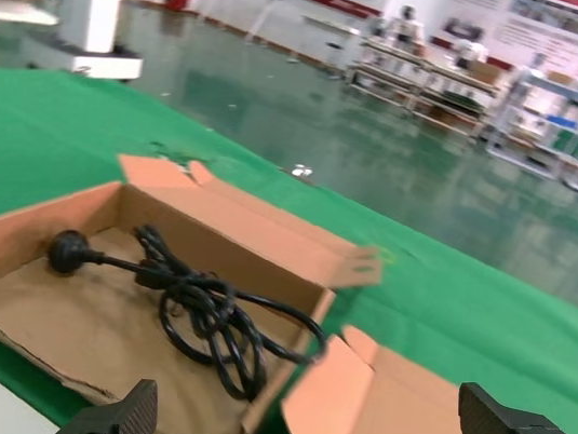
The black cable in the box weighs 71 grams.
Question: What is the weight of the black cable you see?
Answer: The black cable weighs 71 grams.

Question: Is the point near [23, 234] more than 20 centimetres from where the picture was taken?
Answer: yes

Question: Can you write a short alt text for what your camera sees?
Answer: An open cardboard box holding a bundled black cable on a green surface, with a blurred workspace behind it.

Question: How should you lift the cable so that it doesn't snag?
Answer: Grip the bundled middle, lift slowly

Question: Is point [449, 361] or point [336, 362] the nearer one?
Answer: point [336, 362]

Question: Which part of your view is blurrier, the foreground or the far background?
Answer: The far background is blurrier than the foreground.

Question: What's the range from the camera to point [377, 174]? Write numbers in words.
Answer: three hundred eighty-three centimetres

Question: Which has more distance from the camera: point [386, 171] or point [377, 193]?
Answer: point [386, 171]

